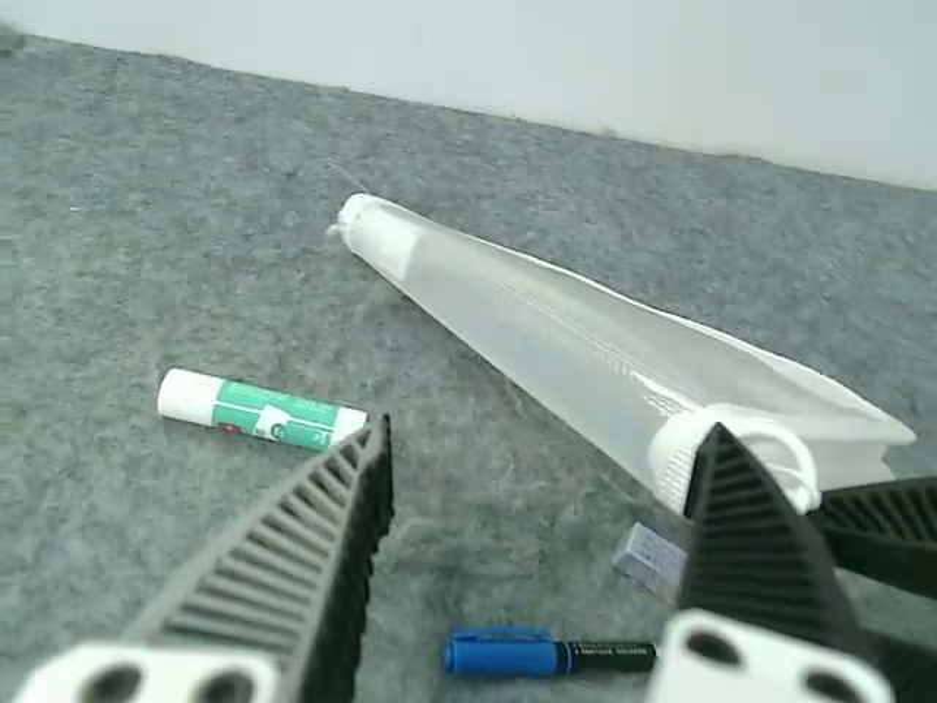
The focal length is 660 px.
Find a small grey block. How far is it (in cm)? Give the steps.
Location: (647, 555)
Opposite edges: (638, 583), (665, 539)
Span in the image = sqrt((665 - 638)^2 + (583 - 539)^2) = 52 px
Actual span: about 2.1 cm
Distance from the camera = focal length * actual span / span in the image = 660 * 2.1 / 52 = 26.7 cm
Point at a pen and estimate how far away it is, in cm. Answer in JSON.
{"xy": [551, 653], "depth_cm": 24.7}
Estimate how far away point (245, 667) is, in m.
0.075
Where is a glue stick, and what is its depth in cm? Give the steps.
Location: (261, 410)
Opposite edges: (256, 435), (266, 389)
Span in the image = sqrt((266 - 256)^2 + (435 - 389)^2) = 47 px
Actual span: about 2.0 cm
Distance from the camera = focal length * actual span / span in the image = 660 * 2.0 / 47 = 28.1 cm
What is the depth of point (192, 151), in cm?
37.8
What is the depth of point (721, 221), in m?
0.432
